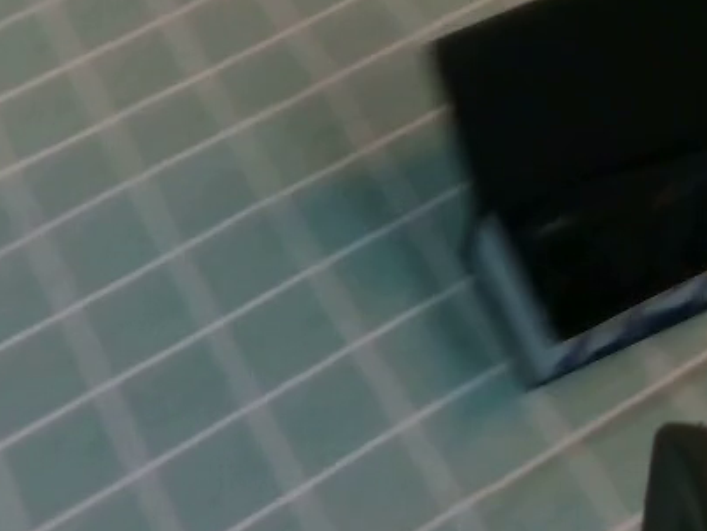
**Order the surface at (644, 232) and the surface at (131, 29) by distance to the camera: which is closest? Reply in plain English.**
Of the surface at (644, 232) and the surface at (131, 29), the camera is closer to the surface at (644, 232).

**Give the depth of the surface at (234, 164) relative to the camera. Reply in plain English.**
In camera coordinates, the surface at (234, 164) has a depth of 473 mm.

**How far off is the surface at (379, 81) from whoever took this picture? Reply in plain English.**
In camera coordinates, the surface at (379, 81) has a depth of 492 mm.

**How far does the camera sit from the surface at (182, 225)? Reply in plain English.**
In this image, the depth of the surface at (182, 225) is roughly 459 mm.

**Is the gap between the camera and the surface at (683, 43) smaller than 310 mm? Reply YES or NO.**
NO

**In this image, is the surface at (262, 431) over 200 mm away from the camera? Reply YES or NO.**
YES

